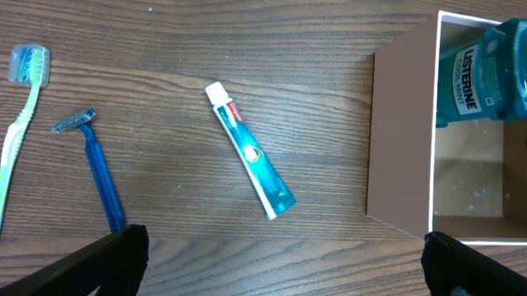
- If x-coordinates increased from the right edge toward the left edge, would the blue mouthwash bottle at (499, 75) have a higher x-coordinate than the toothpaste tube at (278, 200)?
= no
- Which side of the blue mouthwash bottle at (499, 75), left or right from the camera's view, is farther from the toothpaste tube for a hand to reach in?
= right
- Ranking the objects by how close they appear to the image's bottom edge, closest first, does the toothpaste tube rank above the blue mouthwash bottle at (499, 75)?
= yes
